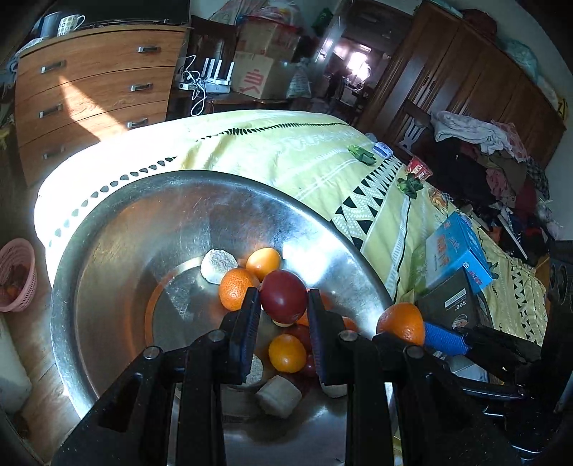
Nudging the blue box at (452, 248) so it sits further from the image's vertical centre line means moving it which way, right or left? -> right
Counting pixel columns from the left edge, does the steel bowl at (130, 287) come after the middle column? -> no
